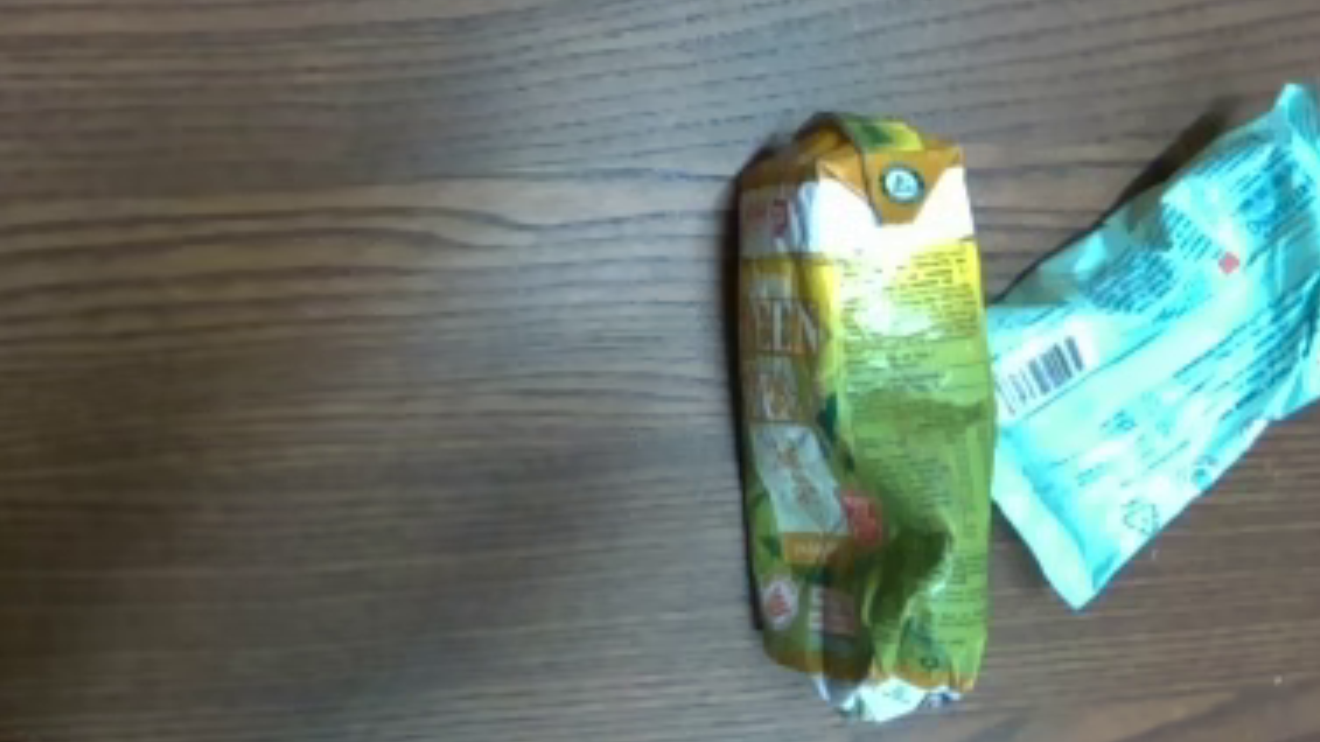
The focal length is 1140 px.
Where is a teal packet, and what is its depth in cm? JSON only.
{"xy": [1227, 306], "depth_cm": 29.5}
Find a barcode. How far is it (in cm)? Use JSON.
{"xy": [1055, 369], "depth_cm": 29.4}
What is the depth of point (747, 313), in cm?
28.7
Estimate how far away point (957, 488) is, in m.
0.261
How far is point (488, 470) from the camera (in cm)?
30.1
